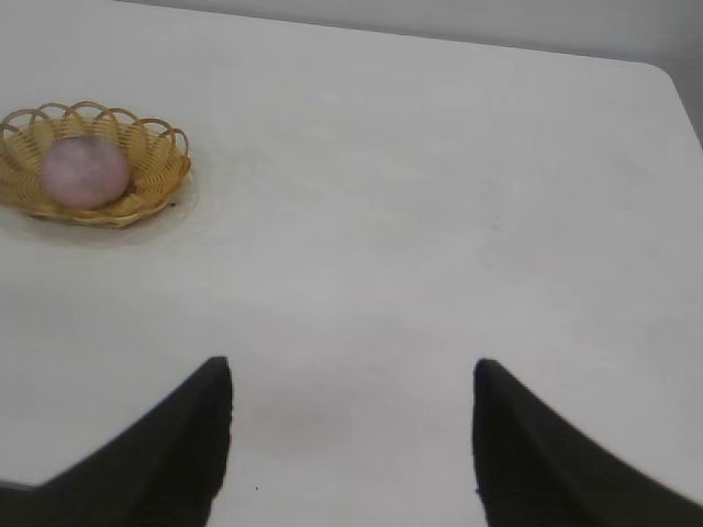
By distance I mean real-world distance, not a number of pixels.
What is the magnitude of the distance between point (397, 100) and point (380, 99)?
0.018 meters

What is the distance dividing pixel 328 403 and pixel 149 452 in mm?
285

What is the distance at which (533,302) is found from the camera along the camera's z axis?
42.4 centimetres

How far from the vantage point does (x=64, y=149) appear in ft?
1.380

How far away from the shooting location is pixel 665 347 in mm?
405

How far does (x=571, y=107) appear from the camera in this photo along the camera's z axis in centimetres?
60.7

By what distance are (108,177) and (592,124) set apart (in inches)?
18.41

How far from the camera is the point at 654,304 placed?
431mm

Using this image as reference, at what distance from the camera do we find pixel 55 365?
1.198 ft

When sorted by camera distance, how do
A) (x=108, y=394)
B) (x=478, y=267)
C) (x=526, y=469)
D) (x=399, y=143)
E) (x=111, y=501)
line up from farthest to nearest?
(x=399, y=143), (x=478, y=267), (x=108, y=394), (x=526, y=469), (x=111, y=501)

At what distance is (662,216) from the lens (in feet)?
1.633

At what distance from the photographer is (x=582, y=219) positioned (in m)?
0.489

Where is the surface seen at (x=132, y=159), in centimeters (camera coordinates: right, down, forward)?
(-18.7, -7.7, 47.5)

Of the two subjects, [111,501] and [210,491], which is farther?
[210,491]

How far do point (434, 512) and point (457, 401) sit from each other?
7.1 cm

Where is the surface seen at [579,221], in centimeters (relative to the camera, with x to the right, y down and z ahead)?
(19.3, -2.6, 48.7)

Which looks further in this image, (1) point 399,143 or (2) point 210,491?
(1) point 399,143

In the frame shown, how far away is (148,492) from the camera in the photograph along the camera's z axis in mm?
76

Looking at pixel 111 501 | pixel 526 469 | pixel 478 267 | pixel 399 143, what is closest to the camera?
pixel 111 501

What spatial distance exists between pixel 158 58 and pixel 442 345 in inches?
17.57

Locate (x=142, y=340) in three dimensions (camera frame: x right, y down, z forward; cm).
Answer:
(-14.3, 6.0, 38.1)

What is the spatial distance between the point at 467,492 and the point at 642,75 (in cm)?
55.2

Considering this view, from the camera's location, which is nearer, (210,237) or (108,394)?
(108,394)
